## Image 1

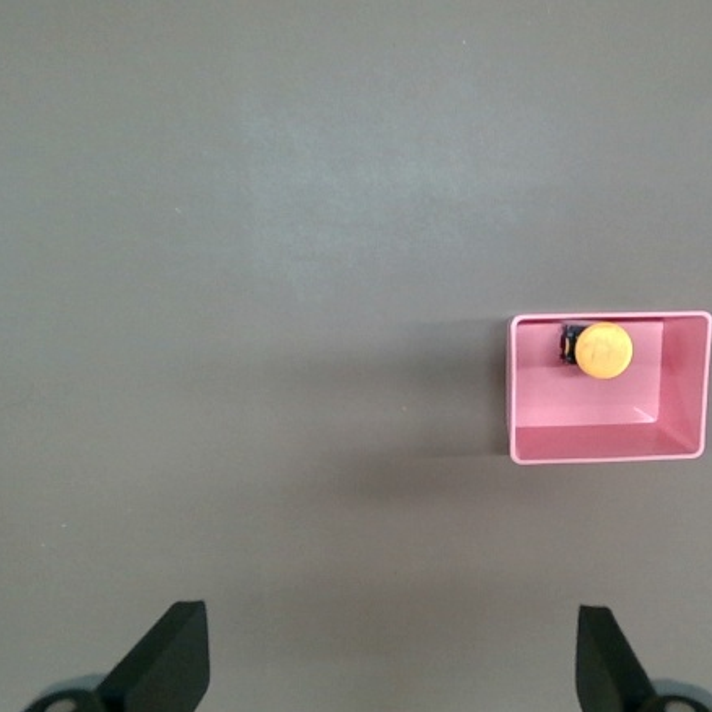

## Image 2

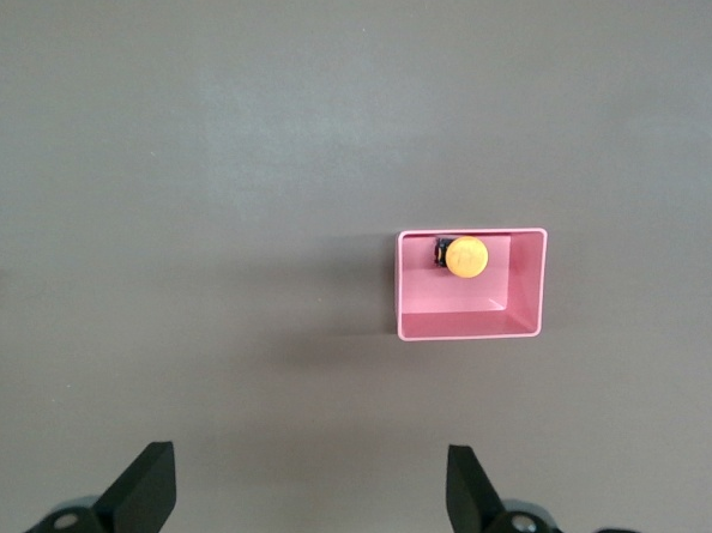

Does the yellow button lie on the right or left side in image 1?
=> right
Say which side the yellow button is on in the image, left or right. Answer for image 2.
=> right
